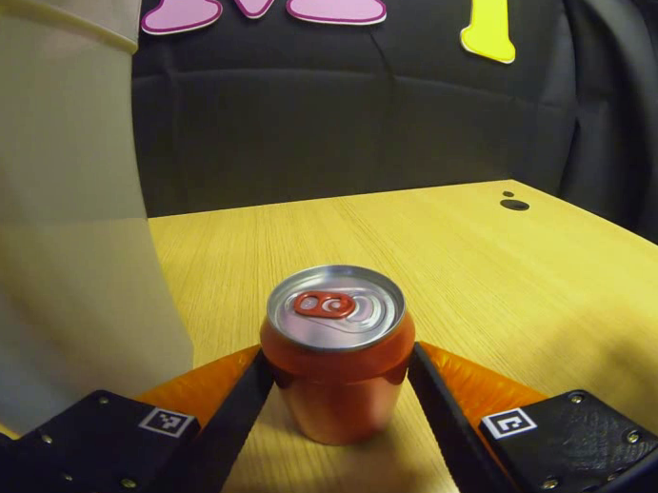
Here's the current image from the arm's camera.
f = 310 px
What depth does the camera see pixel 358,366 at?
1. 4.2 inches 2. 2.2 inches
1. 4.2 inches
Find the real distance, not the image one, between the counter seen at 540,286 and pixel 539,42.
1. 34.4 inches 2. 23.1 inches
2. 23.1 inches
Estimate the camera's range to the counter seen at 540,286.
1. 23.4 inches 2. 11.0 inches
2. 11.0 inches
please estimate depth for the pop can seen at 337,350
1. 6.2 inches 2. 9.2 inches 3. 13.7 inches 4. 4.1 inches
4. 4.1 inches
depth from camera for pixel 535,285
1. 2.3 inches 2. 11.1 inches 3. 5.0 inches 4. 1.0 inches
2. 11.1 inches
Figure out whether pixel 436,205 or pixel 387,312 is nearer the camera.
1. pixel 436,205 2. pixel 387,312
2. pixel 387,312
